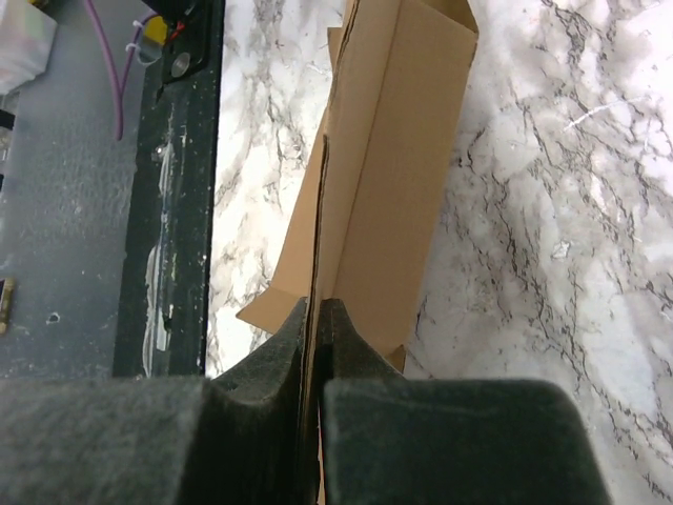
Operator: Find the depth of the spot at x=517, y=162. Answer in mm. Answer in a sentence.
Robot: Along the camera's viewing axis, the spot at x=517, y=162 is 248 mm out.
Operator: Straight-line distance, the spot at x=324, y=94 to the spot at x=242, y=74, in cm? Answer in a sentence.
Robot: The spot at x=242, y=74 lies at a distance from the spot at x=324, y=94 of about 11.7 cm.
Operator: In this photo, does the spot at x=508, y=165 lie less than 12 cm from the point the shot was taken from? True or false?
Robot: False
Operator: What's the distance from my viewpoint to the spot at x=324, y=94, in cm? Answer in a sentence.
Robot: From where the picture was taken, the spot at x=324, y=94 is about 34.4 cm away.
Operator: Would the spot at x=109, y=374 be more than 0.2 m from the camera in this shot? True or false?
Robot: True
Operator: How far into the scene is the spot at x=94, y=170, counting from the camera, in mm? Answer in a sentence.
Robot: Seen from the camera, the spot at x=94, y=170 lies at a depth of 523 mm.
